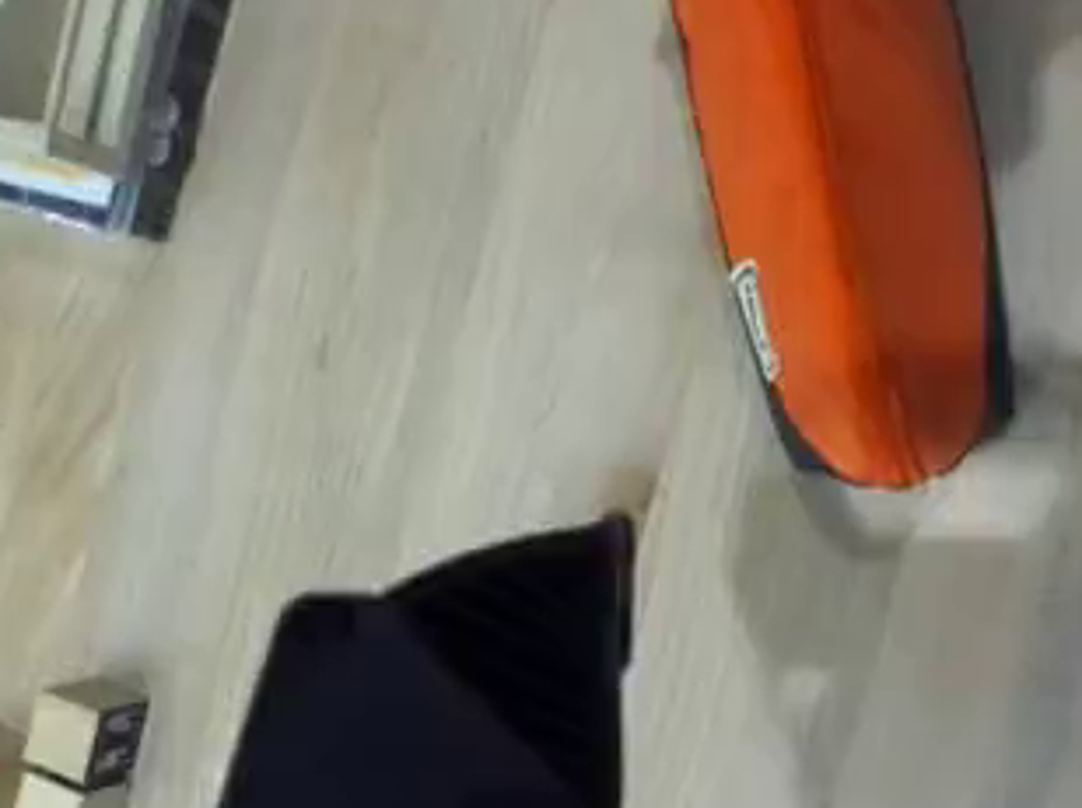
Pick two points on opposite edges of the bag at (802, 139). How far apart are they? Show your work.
Actual size: about 8.4 cm
Edge pixels: (702, 158), (974, 107)
Apparent size = sqrt((974 - 702)^2 + (158 - 107)^2) = 277 px
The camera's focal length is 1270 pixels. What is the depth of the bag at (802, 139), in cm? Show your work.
Depth = focal length * actual size / apparent size = 1270 * 8.4 / 277 = 38.5 cm
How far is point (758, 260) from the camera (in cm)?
38.4
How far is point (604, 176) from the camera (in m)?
0.470
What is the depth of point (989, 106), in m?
0.430
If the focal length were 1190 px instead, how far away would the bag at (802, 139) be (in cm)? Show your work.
Depth = focal length * actual size / apparent size = 1190 * 8.4 / 277 = 36.1 cm
